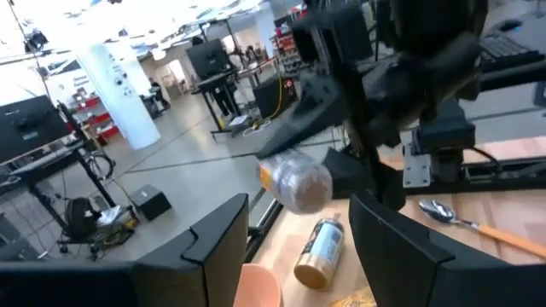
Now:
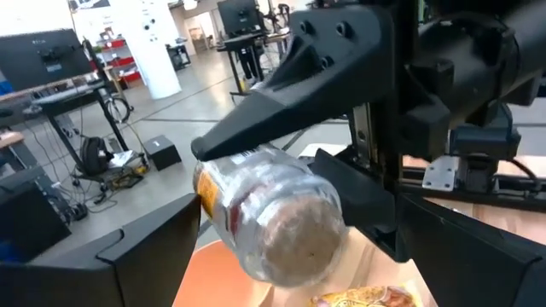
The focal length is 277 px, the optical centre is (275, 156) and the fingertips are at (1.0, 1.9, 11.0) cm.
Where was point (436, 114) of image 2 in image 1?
[382, 123]
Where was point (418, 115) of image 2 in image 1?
[373, 124]
